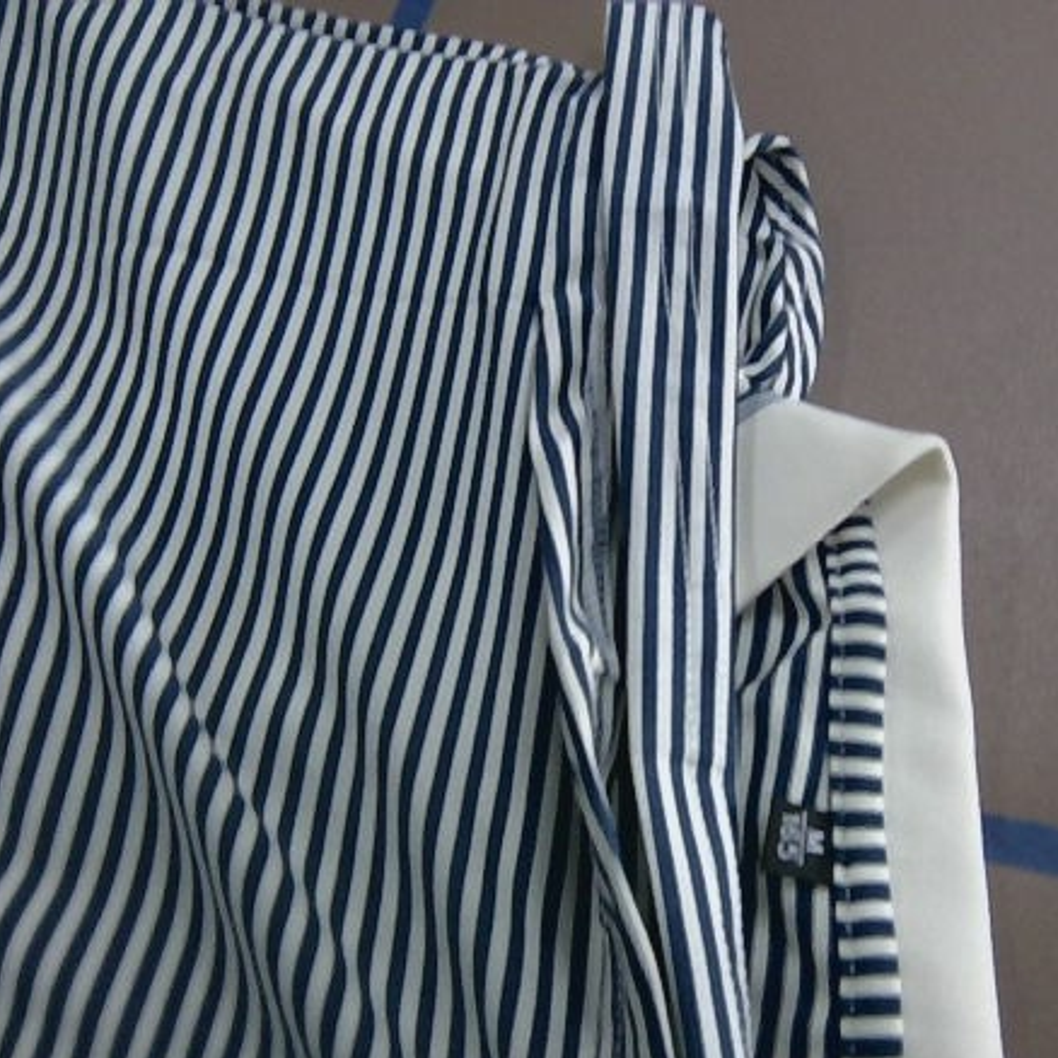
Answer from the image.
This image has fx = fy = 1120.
- How wide is the size tag near <800, 832>, so I know how far to open the claw in meters?
- 0.012 m.
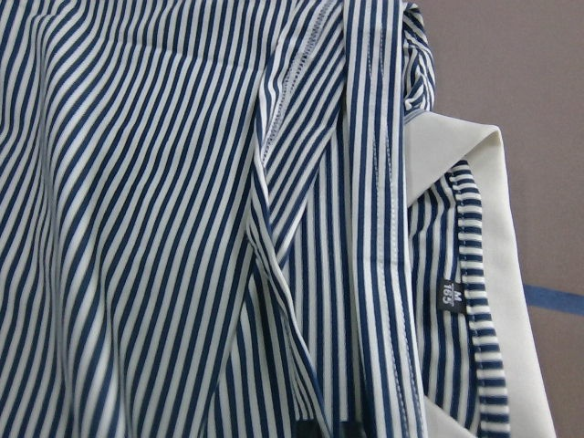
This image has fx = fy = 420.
- How wide is the small dark label near <451, 300>, so I know how far to open the claw in meters?
- 0.013 m.
